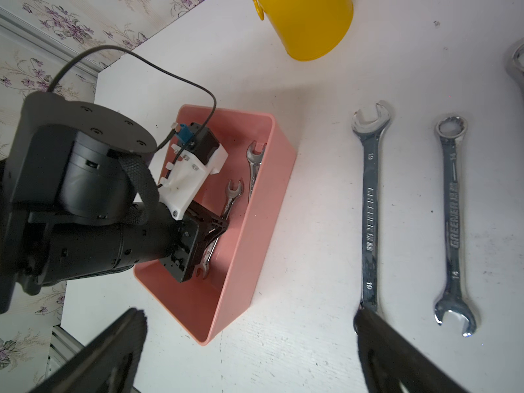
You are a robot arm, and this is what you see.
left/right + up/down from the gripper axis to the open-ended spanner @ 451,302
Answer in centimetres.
right by 18cm and down by 7cm

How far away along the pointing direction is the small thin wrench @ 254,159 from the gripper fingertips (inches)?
9in

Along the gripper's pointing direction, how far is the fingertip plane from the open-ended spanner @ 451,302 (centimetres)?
7cm

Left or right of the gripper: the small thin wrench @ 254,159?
right

